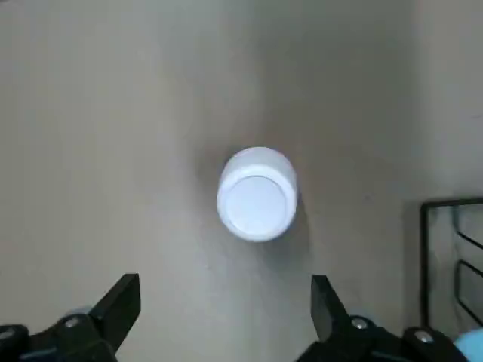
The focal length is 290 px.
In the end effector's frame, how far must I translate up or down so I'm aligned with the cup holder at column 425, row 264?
44 mm down

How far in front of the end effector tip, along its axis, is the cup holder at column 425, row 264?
roughly 130 mm

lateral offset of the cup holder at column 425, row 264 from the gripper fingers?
187 mm right

